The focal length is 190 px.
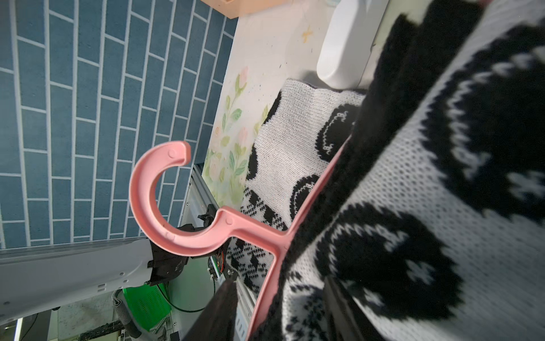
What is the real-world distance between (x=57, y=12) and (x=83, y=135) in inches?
9.08

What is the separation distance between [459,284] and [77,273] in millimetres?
409

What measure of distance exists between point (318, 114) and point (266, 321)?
19.0cm

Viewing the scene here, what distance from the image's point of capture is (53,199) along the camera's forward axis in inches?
19.58

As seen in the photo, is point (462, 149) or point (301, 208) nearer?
point (462, 149)

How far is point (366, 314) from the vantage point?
0.339ft

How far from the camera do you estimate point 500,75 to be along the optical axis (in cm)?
7.4

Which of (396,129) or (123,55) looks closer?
(396,129)

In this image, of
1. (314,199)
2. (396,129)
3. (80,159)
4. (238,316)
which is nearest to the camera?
(396,129)

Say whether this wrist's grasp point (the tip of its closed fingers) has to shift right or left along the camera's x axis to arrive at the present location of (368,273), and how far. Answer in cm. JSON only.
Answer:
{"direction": "right", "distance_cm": 4.9}

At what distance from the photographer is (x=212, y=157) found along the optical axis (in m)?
0.541

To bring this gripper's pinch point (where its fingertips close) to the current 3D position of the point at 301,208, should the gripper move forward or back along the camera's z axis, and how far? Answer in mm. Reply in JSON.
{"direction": "forward", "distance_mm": 37}

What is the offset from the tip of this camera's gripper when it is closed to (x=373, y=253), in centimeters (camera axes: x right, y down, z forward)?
(5.0, -1.4, 0.3)

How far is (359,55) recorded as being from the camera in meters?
0.196

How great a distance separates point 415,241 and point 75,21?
0.642 meters

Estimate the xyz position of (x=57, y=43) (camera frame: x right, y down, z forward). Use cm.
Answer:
(-44.2, -25.1, 38.8)

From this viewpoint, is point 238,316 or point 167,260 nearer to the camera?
point 167,260

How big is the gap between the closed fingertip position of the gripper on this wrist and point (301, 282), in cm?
2.7

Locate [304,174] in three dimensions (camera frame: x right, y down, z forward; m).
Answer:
(0.033, -0.002, 0.214)

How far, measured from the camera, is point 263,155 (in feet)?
0.881

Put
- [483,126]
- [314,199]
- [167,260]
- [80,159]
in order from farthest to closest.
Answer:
[80,159] → [167,260] → [314,199] → [483,126]

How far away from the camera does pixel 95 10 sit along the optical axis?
15.53 inches

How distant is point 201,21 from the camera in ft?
1.622

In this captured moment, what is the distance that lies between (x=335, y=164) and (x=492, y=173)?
0.218 ft

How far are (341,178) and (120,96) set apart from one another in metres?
0.590

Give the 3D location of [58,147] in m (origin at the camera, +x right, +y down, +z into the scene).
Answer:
(-0.519, -0.065, 0.457)

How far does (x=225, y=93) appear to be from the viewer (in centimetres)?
50.1
